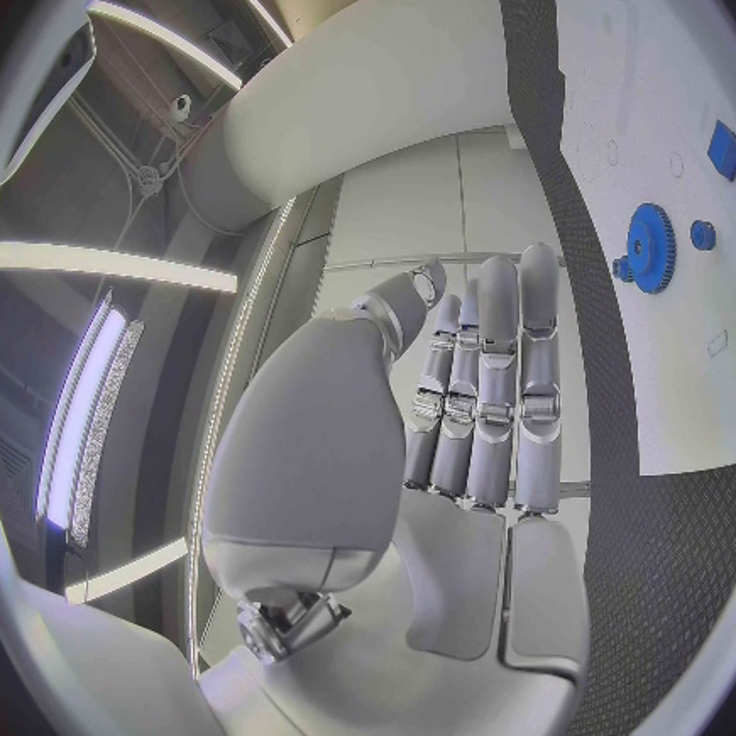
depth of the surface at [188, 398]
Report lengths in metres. Maybe 1.220 metres.
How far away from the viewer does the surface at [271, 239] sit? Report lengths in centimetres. Its depth is about 157.9 centimetres.
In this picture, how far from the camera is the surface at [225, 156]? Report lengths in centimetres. Looks like 115.1 centimetres.
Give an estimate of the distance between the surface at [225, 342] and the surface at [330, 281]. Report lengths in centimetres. approx 69.7 centimetres
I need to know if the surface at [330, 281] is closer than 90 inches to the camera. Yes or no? Yes
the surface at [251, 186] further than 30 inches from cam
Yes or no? Yes
